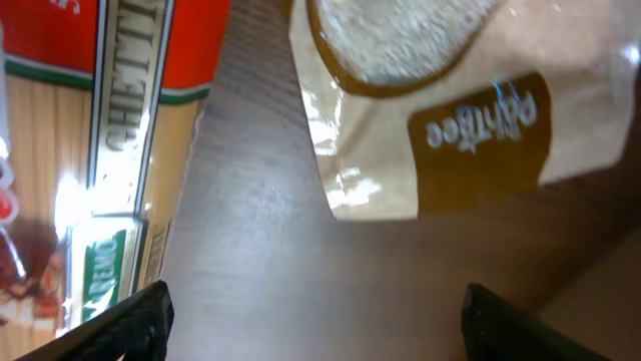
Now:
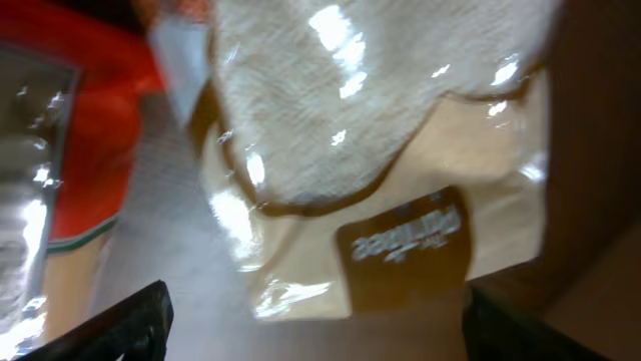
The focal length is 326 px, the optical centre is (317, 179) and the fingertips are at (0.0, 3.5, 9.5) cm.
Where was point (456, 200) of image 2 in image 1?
[533, 86]
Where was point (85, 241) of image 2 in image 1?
[187, 100]
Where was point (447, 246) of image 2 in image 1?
[521, 138]
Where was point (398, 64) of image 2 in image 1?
out of view
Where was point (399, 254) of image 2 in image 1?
[472, 143]
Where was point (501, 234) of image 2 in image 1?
[583, 129]
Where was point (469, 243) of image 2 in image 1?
[548, 137]
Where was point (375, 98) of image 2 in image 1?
out of view
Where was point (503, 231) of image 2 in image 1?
[585, 125]
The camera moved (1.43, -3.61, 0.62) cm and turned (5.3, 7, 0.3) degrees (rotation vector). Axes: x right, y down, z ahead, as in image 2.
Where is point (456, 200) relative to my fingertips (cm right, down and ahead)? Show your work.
Same point in image 1: (533, 86)
Lens distortion: small
Corrected for the turn = (533, 86) rotated by (-5.3, -7, -0.3) degrees = (476, 122)
Disparity in y = 122 - 200 = -78 px
Pixels from centre = 122 - 179 = -57 px
Depth = (focal length * move down - pixels from centre * move ahead) / disparity = (326 * (-3.61) - (-57) * 0.62) / (-78) = (-1176.86 - (-35.34)) / (-78) = -1141.52 / (-78) = 14.6 cm
Right of the camera = (x - centre x) * depth / focal length = (456 - 317) * 14.6 / 326 = 6.2 cm
Down from the camera = (y - centre y) * depth / focal length = (200 - 179) * 14.6 / 326 = 0.9 cm
From the fingertips = (right, down, depth) - fingertips = (6.2, 0.9, 14.6) - (0.0, 3.5, 9.5) = (6.2, -2.6, 5.1) cm
Is that point where the fingertips would close? no
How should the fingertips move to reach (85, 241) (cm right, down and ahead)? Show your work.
Same point in image 1: (187, 100)
Lens distortion: small
Corrected for the turn = (187, 100) rotated by (-5.3, -7, -0.3) degrees = (141, 129)
Disparity in y = 129 - 241 = -112 px
Pixels from centre = 129 - 179 = -50 px
Depth = (focal length * move down - pixels from centre * move ahead) / disparity = (326 * (-3.61) - (-50) * 0.62) / (-112) = (-1176.86 - (-31)) / (-112) = -1145.86 / (-112) = 10.2 cm
Right of the camera = (x - centre x) * depth / focal length = (85 - 317) * 10.2 / 326 = -7.3 cm
Down from the camera = (y - centre y) * depth / focal length = (241 - 179) * 10.2 / 326 = 1.9 cm
From the fingertips = (right, down, depth) - fingertips = (-7.3, 1.9, 10.2) - (0.0, 3.5, 9.5) = (-7.3, -1.6, 0.7) cm
Is that point where the fingertips would close? no
